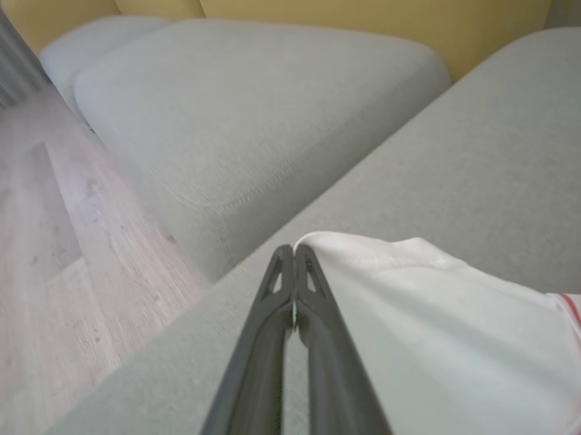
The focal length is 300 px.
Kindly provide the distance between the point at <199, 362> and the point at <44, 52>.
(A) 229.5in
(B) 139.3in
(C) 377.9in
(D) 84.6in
D
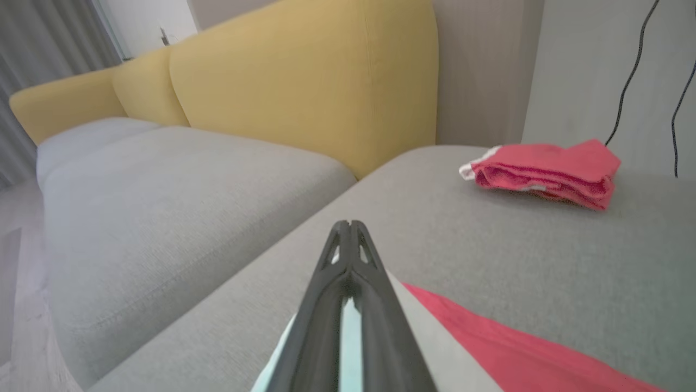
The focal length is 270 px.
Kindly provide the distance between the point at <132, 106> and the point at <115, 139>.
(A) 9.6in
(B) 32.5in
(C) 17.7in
B
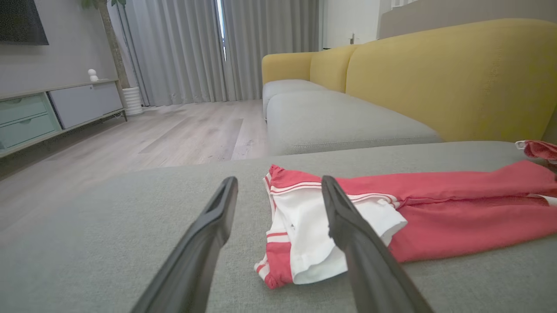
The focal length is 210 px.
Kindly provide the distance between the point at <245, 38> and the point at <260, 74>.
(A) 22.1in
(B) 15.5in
A
